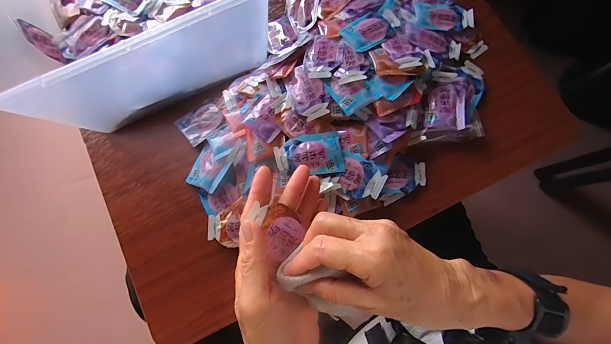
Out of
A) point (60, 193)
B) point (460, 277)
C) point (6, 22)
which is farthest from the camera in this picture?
point (60, 193)

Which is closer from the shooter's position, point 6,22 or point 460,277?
point 460,277

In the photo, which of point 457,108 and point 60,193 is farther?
point 60,193

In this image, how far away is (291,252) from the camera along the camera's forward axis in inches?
9.68

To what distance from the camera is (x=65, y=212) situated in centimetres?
108.9

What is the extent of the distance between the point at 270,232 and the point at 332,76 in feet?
0.672

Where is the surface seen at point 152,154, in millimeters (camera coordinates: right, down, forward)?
(-196, -22, 370)

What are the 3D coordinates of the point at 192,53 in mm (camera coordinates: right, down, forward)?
(-141, -148, 360)

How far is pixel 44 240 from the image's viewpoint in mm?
1052

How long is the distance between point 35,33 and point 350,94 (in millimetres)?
389

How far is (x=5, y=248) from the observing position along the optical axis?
0.964 metres

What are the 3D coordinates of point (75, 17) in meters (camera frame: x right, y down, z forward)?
(-0.313, -0.210, 0.392)

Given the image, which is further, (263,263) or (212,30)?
(212,30)

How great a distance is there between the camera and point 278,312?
209 millimetres

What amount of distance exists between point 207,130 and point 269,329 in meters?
0.258

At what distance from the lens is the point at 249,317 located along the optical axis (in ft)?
0.656

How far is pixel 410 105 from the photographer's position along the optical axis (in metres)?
0.344

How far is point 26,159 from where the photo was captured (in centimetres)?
100.4

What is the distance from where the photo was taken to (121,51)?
0.246 metres

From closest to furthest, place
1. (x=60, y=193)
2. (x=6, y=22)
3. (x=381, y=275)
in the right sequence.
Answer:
1. (x=381, y=275)
2. (x=6, y=22)
3. (x=60, y=193)

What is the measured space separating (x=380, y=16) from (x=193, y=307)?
1.394 ft

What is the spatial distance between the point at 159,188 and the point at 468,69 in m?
0.421

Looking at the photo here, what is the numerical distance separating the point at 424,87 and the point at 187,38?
0.298 m
